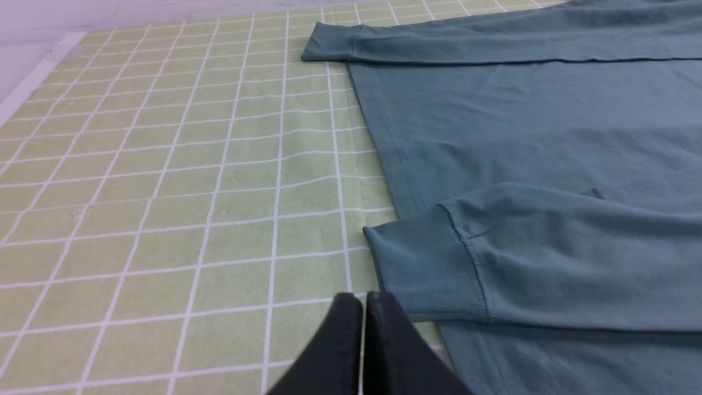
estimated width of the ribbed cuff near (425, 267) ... 5.7cm
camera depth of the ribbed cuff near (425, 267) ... 30.0cm
